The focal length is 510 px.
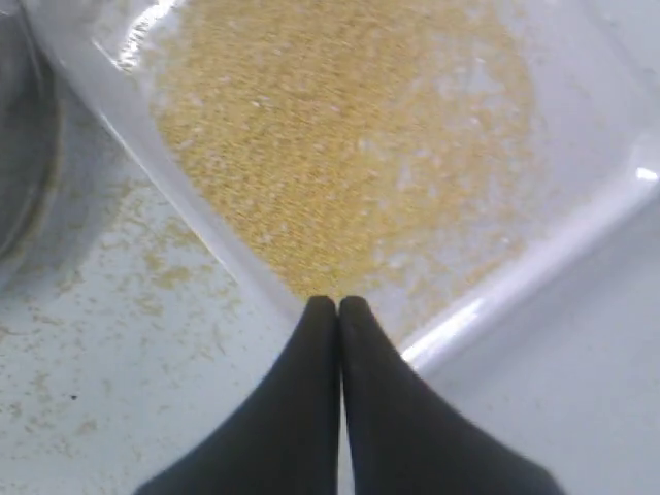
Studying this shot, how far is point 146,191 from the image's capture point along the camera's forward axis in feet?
0.782

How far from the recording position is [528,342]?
0.777ft

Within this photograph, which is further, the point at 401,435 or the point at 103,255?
the point at 103,255

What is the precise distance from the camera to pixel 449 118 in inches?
9.08

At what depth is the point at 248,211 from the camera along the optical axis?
0.776 ft

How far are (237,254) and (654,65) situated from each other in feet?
0.678

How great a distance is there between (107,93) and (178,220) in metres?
0.066

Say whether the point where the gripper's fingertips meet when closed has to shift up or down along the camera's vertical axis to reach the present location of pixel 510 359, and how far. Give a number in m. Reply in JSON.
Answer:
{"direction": "down", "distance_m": 0.030}

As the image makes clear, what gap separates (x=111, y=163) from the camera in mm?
238

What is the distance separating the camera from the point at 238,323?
0.785ft

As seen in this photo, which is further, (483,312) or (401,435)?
(483,312)

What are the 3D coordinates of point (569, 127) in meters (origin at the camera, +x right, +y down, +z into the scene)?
(0.109, -0.044, 0.232)

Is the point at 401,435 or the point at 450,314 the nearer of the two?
the point at 401,435

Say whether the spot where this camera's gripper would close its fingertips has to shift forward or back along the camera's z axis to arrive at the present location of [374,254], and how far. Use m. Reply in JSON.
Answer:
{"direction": "forward", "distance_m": 0.116}

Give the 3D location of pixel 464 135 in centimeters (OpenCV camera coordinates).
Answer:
(6.2, -4.1, 23.2)

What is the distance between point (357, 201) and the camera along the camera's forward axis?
0.235m

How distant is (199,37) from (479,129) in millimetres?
134

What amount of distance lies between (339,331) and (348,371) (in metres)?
0.016

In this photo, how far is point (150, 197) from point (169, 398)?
0.095 meters

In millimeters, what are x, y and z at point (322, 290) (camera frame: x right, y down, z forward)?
(-3, 30, 236)

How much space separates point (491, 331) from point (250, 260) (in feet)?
0.383

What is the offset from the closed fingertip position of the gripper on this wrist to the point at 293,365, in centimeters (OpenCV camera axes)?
(-0.6, -0.6, -2.7)

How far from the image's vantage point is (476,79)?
22.8 centimetres

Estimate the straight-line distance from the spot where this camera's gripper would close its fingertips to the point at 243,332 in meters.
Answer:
0.127

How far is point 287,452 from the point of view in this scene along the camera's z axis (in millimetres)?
67
